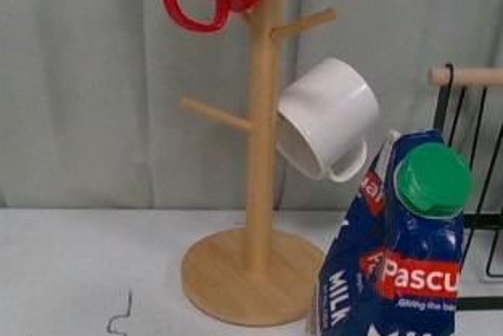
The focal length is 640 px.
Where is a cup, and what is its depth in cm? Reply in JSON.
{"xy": [327, 108], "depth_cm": 46.5}
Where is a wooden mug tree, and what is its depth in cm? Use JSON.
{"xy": [249, 274], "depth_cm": 52.5}
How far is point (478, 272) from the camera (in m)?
0.549
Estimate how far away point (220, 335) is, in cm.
48.3
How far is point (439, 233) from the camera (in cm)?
27.1
